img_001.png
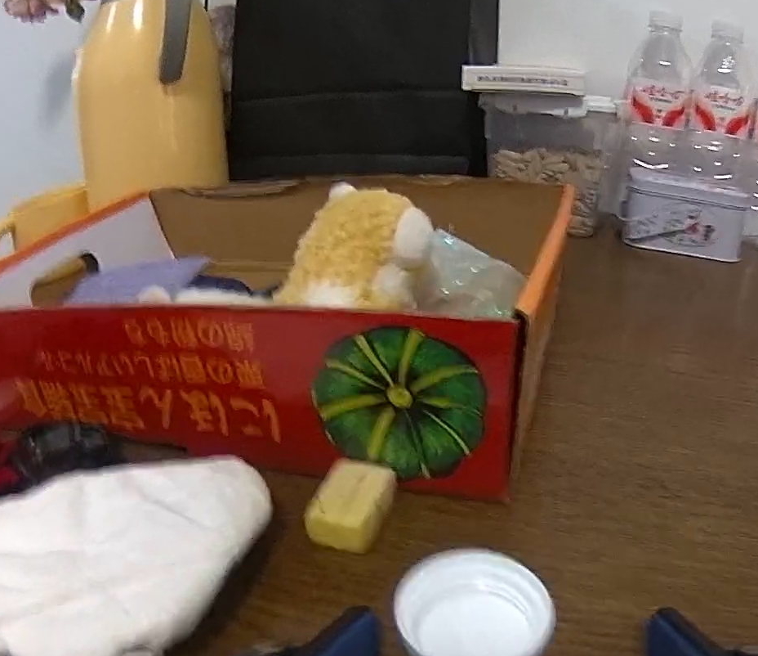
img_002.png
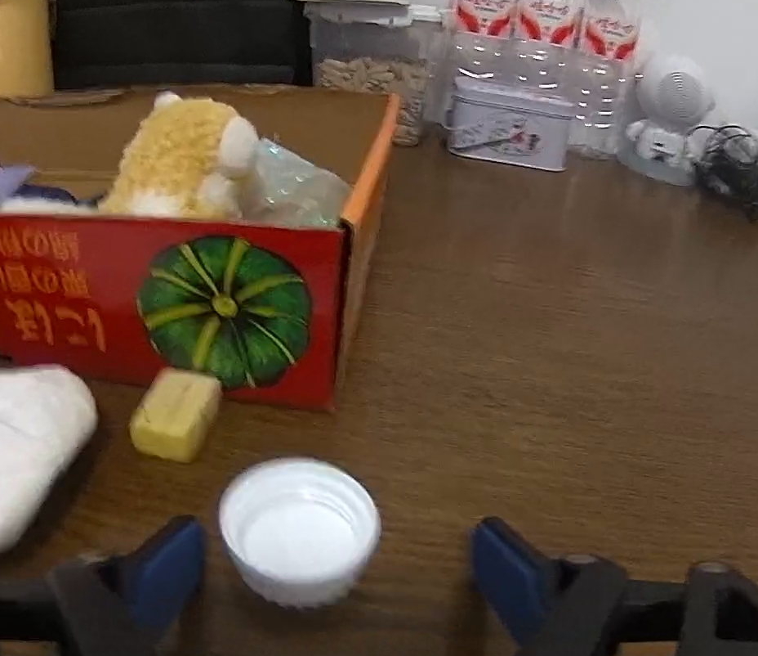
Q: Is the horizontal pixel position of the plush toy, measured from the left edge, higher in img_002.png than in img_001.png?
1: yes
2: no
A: 2: no
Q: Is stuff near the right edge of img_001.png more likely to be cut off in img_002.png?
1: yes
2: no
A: 2: no
